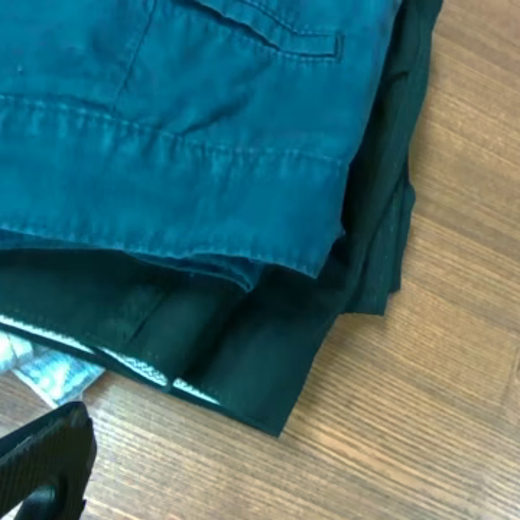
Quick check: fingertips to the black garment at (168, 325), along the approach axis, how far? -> The along-axis distance from the fingertips to the black garment at (168, 325) works out to 60 millimetres.
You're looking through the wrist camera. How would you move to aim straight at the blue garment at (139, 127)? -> Before approaching the blue garment at (139, 127), the arm must first move 57 millimetres left and 45 millimetres up.
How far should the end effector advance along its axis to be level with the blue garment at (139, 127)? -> To be level with the blue garment at (139, 127), the gripper must still advance 79 millimetres.
